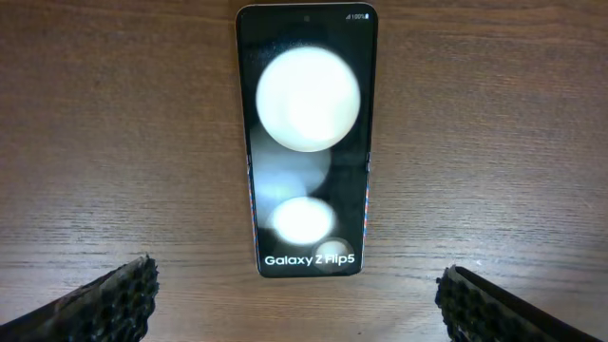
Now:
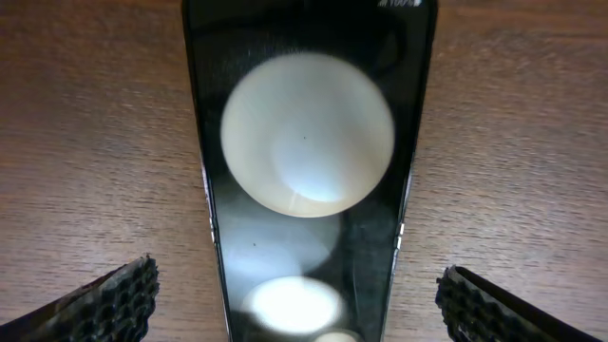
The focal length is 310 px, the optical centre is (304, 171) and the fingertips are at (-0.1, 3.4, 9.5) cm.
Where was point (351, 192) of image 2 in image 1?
[336, 133]
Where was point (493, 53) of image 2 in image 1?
[413, 45]
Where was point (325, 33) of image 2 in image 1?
[318, 35]
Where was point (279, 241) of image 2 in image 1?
[292, 170]
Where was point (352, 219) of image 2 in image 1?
[338, 152]
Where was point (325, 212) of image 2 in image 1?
[321, 147]
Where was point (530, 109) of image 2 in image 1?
[438, 78]
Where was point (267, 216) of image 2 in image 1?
[284, 152]
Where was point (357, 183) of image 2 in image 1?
[339, 127]
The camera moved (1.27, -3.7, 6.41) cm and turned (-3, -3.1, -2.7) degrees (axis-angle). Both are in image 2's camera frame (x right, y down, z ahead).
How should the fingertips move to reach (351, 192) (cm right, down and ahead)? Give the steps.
In image 1: (336, 133)
Lens distortion: small
With the camera's turn undone = (336, 133) rotated by (3, 3.1, 2.7) degrees = (356, 118)
Disparity in y = 118 − 192 = -74 px
Pixels from centre = 118 − 171 = -53 px
Depth = (focal length × move down − pixels from centre × move ahead) / disparity = (310 × (-3.7) − (-53) × 6.41) / (-74) = (-1147 − (-339.73)) / (-74) = -807.27 / (-74) = 10.9 cm
Right of the camera = (x − centre x) × depth / focal length = (351 − 304) × 10.9 / 310 = 1.7 cm
Down from the camera = (y − centre y) × depth / focal length = (192 − 171) × 10.9 / 310 = 0.7 cm
From the fingertips = (right, down, depth) − fingertips = (1.7, 0.7, 10.9) − (-0.1, 3.4, 9.5) = (1.8, -2.7, 1.4) cm
Between the fingers? no
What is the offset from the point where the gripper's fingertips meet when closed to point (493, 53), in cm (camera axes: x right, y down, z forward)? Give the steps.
In image 1: (413, 45)
Lens distortion: small
With the camera's turn undone = (413, 45) rotated by (3, 3.1, 2.7) degrees = (442, 29)
Disparity in x = 442 − 493 = -51 px
Pixels from centre = 442 − 304 = 138 px
Depth = (focal length × move right − pixels from centre × move ahead) / disparity = (310 × 1.27 − 138 × 6.41) / (-51) = (393.7 − 884.58) / (-51) = -490.88 / (-51) = 9.6 cm
Right of the camera = (x − centre x) × depth / focal length = (493 − 304) × 9.6 / 310 = 5.9 cm
Down from the camera = (y − centre y) × depth / focal length = (53 − 171) × 9.6 / 310 = -3.7 cm
From the fingertips = (right, down, depth) − fingertips = (5.9, -3.7, 9.6) − (-0.1, 3.4, 9.5) = (6.0, -7.1, 0.1) cm
Between the fingers? no
